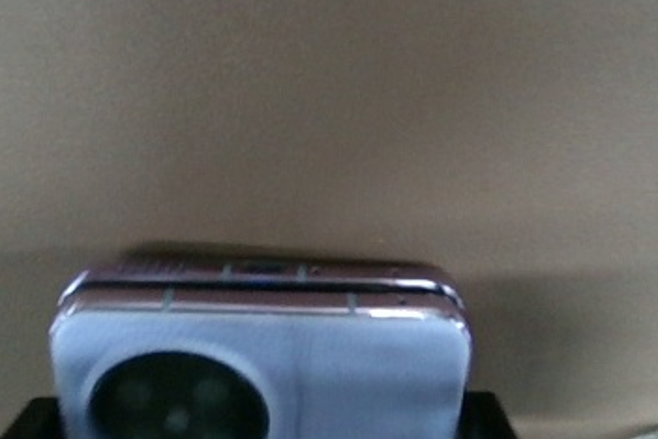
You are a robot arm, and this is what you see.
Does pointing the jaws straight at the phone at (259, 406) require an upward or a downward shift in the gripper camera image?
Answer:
up
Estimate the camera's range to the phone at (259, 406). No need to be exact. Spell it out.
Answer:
five inches
